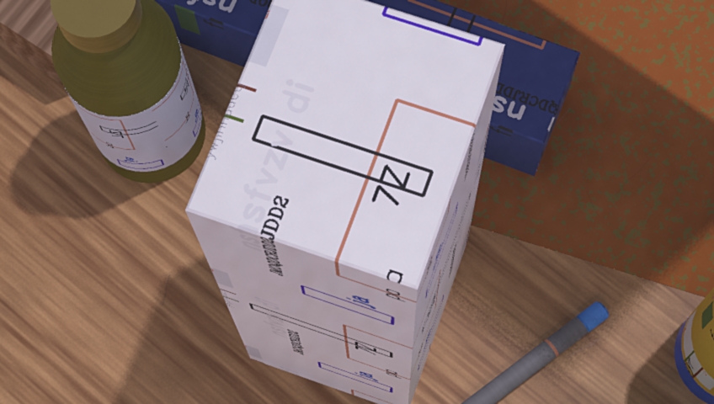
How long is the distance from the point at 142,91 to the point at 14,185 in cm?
11.6

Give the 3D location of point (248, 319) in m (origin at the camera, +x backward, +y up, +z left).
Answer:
(-0.508, -0.042, 0.039)

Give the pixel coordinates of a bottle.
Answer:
(130, 85)

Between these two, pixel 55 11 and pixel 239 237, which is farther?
pixel 55 11

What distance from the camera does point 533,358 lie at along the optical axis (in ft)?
1.88

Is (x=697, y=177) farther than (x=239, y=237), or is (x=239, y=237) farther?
(x=697, y=177)

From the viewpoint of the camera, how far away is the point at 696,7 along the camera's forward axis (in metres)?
0.63

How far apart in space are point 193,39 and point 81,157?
7.1 centimetres

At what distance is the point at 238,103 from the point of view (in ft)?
1.32

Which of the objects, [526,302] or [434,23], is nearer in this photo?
[434,23]

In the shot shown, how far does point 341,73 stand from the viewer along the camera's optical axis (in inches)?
15.98

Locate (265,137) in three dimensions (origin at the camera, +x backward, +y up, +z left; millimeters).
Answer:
(-400, 18, 26)

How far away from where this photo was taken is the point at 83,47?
499 mm

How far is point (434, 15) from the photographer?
0.59m

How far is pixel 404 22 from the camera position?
1.347 feet

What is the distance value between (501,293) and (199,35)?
170 millimetres

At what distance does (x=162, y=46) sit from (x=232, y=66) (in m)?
0.11

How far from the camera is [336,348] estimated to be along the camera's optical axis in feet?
1.64
